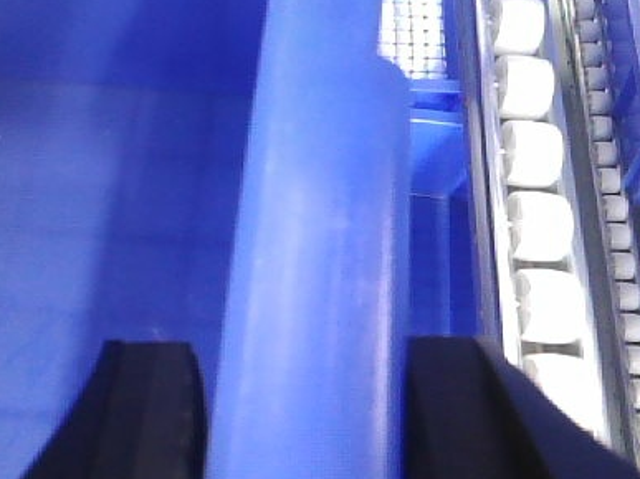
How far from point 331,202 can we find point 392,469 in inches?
1.39

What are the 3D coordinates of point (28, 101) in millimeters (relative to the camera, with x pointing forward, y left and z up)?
(309, 113, 53)

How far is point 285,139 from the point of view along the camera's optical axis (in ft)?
0.380

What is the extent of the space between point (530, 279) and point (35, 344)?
0.193 metres

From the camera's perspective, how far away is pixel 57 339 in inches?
10.85

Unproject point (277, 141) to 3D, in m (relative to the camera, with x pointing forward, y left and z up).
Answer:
(0.116, 0.006, 0.014)

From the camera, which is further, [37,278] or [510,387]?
[37,278]

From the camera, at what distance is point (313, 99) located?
0.387 feet

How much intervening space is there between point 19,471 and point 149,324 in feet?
0.198

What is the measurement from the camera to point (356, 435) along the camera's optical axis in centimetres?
9.9

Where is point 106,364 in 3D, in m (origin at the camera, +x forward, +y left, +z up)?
(0.105, 0.027, -0.016)

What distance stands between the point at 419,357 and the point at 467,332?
0.338m

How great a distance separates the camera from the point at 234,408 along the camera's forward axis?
0.100m

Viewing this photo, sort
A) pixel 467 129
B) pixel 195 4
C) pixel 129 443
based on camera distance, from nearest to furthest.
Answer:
pixel 129 443 < pixel 195 4 < pixel 467 129

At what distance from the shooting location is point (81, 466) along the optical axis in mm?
87

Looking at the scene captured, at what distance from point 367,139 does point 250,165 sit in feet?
0.057

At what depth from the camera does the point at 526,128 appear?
37.4 cm

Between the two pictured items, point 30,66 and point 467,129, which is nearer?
point 30,66

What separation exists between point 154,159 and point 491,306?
15.3cm

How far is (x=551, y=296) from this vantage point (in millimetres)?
337

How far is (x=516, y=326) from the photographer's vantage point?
1.105 feet

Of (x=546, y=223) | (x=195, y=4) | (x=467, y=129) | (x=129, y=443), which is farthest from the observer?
(x=467, y=129)

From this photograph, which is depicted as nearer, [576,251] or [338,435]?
[338,435]
